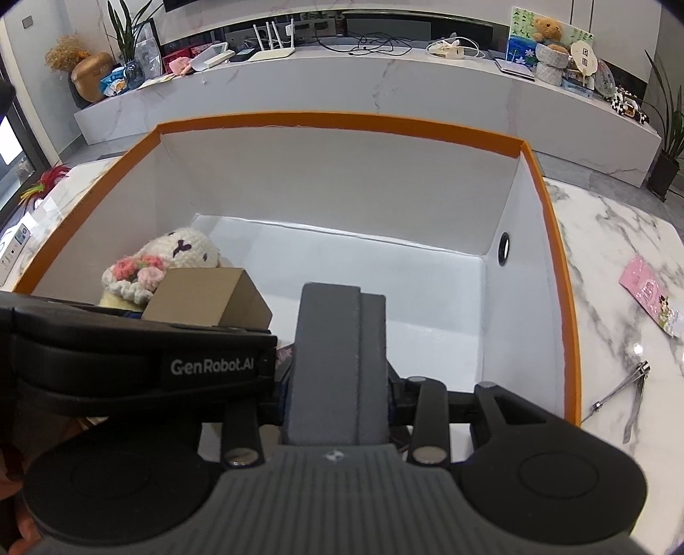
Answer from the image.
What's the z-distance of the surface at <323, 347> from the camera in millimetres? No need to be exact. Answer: 96 mm.
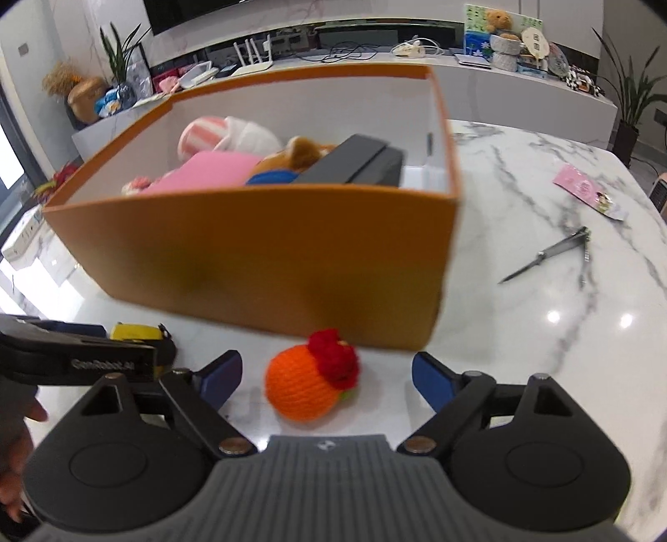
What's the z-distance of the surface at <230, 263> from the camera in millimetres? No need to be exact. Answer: 155 mm.
